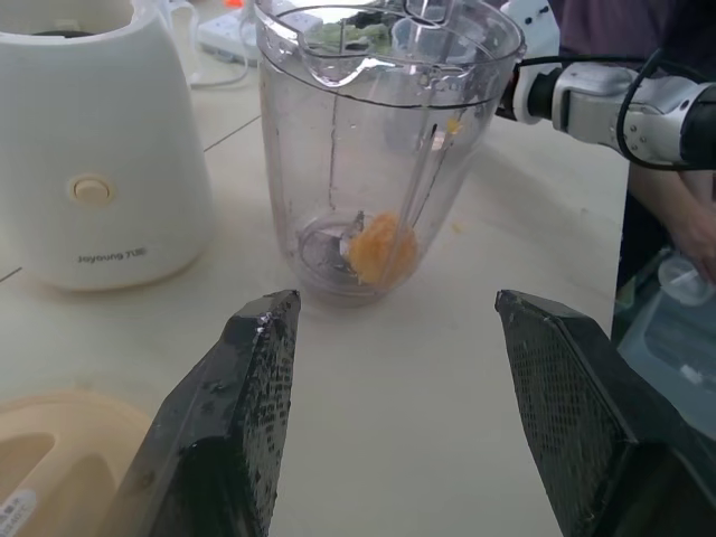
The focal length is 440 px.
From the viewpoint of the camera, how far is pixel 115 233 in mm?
267

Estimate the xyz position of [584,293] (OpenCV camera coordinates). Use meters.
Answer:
(0.184, 0.019, 0.353)

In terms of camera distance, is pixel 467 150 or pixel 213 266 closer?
pixel 467 150

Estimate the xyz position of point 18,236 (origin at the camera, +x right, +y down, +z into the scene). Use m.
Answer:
(-0.199, -0.020, 0.259)

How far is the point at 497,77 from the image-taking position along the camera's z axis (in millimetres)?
188

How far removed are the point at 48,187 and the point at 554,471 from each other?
0.888 ft

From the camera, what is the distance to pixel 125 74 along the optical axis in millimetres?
228

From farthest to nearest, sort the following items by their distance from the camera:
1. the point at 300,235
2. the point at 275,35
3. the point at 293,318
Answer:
the point at 300,235, the point at 275,35, the point at 293,318

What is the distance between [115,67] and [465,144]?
181 millimetres

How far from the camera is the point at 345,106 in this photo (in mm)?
186

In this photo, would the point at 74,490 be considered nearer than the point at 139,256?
Yes

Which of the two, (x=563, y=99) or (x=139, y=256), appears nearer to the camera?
(x=139, y=256)

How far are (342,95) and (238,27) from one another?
0.444m

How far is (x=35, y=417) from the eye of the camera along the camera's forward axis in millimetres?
214

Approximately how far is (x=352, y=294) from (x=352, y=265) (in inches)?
1.26

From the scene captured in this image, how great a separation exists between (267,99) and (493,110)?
4.18 inches

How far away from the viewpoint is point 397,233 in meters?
0.254

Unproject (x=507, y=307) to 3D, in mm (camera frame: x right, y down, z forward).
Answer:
(34, 8, 101)

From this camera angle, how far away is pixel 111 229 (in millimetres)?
264

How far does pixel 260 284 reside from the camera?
1.023 ft

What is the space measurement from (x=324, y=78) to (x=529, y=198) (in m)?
0.319

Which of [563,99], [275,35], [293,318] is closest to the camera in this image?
[293,318]

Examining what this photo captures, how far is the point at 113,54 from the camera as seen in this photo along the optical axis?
221 millimetres
